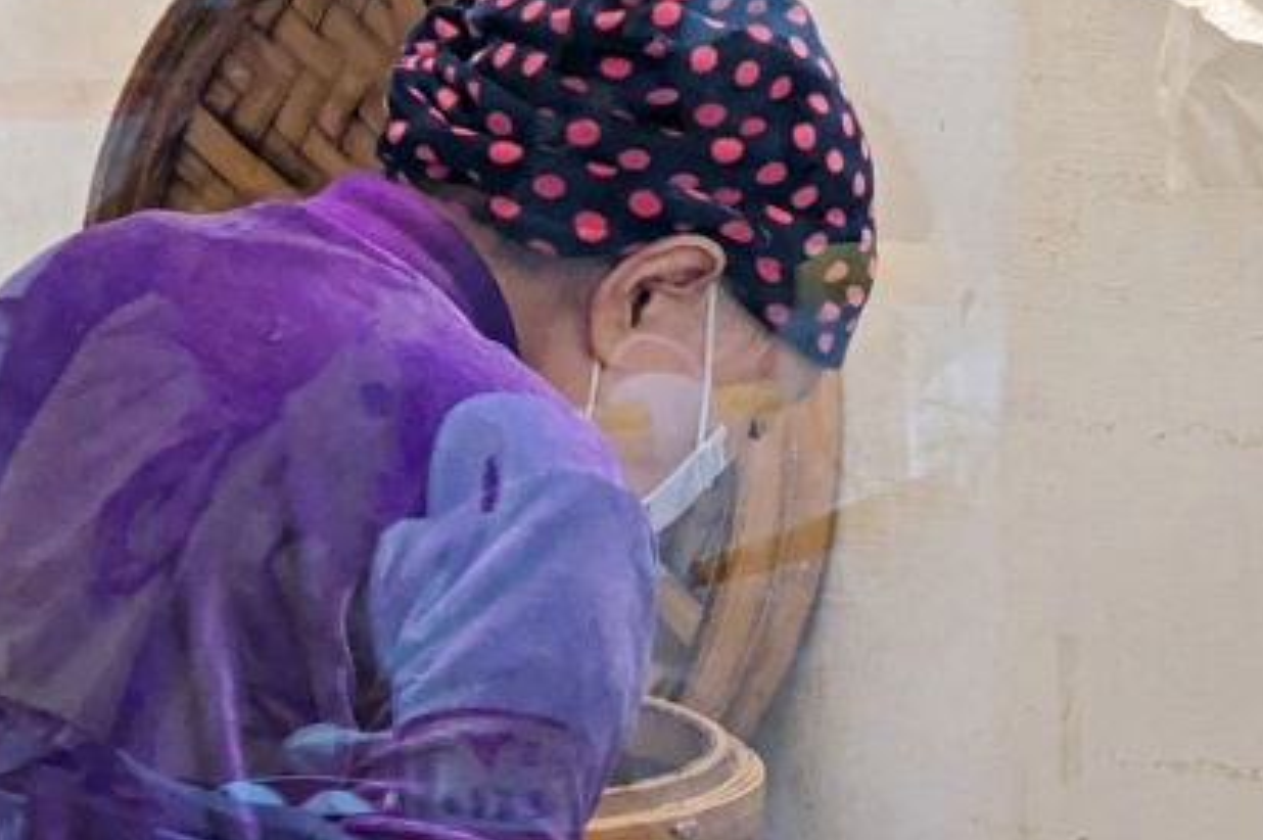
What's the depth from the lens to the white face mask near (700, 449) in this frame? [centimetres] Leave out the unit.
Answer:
261
